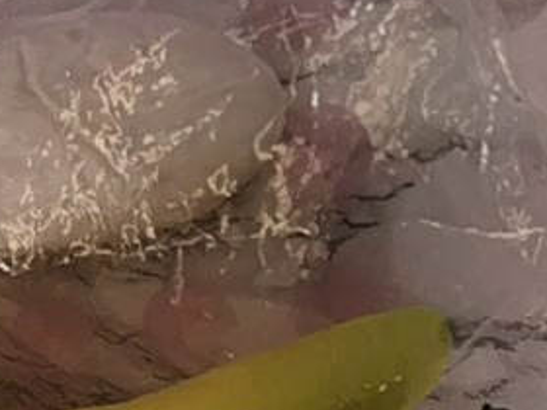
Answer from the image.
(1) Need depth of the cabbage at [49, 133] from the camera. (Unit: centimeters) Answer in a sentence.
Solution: In camera coordinates, the cabbage at [49, 133] has a depth of 14.3 cm.
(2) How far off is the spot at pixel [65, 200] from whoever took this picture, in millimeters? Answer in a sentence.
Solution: The distance from the camera to the spot at pixel [65, 200] is 151 mm.
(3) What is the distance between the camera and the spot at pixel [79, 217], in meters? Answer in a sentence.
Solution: From the viewpoint of this photo, the spot at pixel [79, 217] is 0.155 m away.
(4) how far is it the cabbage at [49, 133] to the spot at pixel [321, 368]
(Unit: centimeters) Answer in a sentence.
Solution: The real-world distance between the cabbage at [49, 133] and the spot at pixel [321, 368] is approximately 7.6 cm.
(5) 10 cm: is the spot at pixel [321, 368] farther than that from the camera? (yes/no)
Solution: yes
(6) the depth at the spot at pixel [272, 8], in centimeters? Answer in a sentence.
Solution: Measured from the camera, the spot at pixel [272, 8] is 17.1 cm away.
